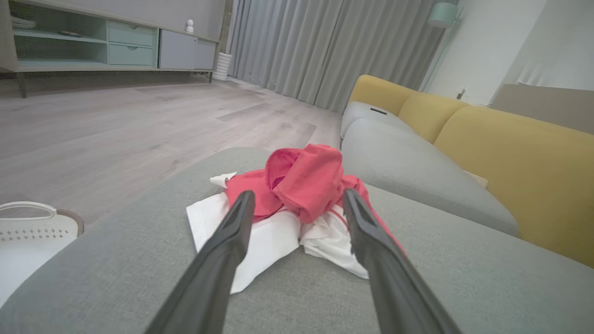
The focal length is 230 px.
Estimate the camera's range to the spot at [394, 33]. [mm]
3177
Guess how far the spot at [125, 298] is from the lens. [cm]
18.6
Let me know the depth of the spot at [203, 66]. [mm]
2567
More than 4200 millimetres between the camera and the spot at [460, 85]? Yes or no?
No.
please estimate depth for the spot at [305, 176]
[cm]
24.9
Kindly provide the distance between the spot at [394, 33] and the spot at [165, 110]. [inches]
126.9
